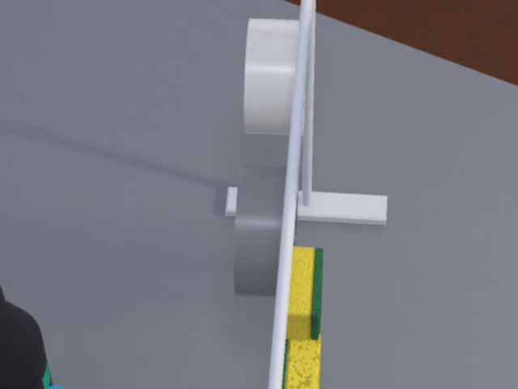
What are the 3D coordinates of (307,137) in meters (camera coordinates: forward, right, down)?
(1.677, 0.046, -0.054)

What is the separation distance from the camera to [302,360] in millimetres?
1300

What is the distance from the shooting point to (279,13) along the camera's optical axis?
76.03 inches

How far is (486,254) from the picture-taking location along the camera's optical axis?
1.75 meters

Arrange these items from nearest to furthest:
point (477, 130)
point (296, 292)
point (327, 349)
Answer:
point (296, 292), point (327, 349), point (477, 130)

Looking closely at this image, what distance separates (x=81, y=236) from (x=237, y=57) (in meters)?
0.27

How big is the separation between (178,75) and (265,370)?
1.206ft

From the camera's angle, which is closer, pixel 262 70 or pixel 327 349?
pixel 262 70

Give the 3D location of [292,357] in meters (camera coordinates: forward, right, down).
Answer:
(1.301, 0.025, 0.119)

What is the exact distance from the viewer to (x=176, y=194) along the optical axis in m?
1.80

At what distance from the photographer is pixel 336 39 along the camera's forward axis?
6.265ft

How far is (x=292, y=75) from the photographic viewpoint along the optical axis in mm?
1449

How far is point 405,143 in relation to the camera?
1829 mm

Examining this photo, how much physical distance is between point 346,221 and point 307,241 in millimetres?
44

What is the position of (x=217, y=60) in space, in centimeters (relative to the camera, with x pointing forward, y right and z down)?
(189.5, -4.4, -14.3)

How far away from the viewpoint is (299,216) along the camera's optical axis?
5.804ft

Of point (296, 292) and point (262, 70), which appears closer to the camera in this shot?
point (296, 292)

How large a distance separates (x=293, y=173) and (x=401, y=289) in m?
0.42

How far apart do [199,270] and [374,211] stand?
0.18 meters

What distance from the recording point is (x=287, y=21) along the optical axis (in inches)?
58.32

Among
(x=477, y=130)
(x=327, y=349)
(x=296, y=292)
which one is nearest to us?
(x=296, y=292)

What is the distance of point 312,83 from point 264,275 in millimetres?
238
